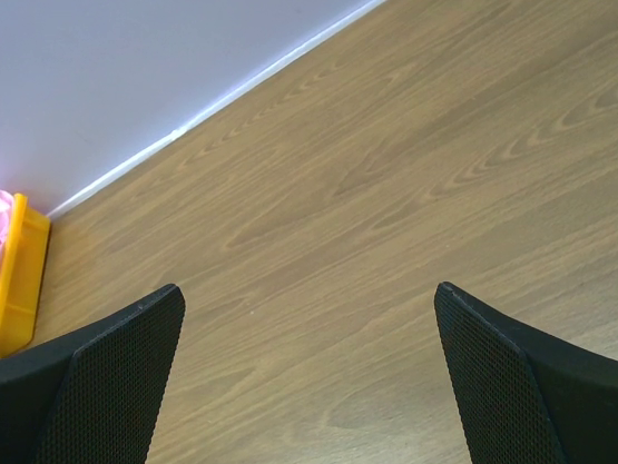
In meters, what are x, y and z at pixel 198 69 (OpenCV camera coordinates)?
(-0.150, -0.221, 0.599)

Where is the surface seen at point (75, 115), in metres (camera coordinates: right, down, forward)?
(-0.327, -0.164, 0.620)

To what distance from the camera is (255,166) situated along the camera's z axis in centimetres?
51.8

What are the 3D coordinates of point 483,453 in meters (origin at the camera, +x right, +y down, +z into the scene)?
(0.043, 0.054, 0.104)

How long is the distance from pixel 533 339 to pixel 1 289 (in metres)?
0.656

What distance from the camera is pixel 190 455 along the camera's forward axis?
1.249 ft

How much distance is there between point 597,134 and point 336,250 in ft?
0.751

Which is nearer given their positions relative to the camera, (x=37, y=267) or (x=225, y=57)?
(x=225, y=57)

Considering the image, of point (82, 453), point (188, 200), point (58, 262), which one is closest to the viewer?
point (82, 453)

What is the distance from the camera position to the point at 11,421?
71mm

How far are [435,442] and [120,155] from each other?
0.609 meters

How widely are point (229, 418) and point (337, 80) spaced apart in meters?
0.380

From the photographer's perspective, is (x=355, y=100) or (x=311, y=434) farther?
(x=355, y=100)

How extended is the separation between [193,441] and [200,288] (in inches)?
5.94

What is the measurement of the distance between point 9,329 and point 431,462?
538mm

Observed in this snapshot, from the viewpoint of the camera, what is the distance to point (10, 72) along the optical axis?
560 mm

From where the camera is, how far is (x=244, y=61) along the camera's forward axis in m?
0.601

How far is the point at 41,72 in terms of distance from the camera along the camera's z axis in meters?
0.566

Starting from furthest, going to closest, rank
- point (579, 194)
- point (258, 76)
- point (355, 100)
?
point (258, 76) → point (355, 100) → point (579, 194)

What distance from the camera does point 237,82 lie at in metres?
0.619

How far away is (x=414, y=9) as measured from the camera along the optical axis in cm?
50.3

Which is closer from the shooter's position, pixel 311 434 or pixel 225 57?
pixel 311 434

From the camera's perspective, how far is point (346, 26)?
557mm
